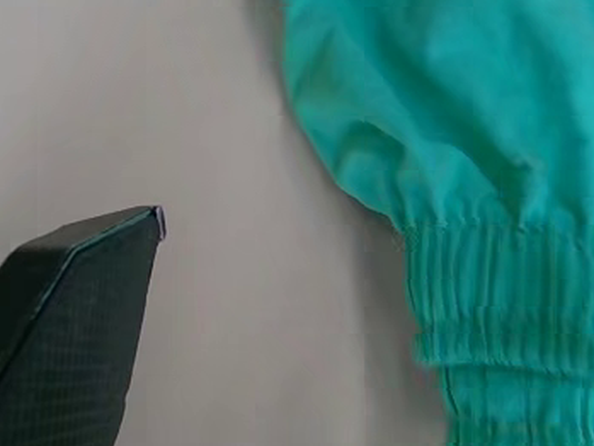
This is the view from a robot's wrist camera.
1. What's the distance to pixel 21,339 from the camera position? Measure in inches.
2.6
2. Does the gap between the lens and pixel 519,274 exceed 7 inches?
nope
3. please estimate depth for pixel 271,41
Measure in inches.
6.4
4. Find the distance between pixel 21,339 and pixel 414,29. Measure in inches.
4.1
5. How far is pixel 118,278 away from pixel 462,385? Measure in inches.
2.6
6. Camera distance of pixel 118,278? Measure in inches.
3.5
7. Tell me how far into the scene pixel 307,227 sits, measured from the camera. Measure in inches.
5.5
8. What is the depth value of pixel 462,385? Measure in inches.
4.7
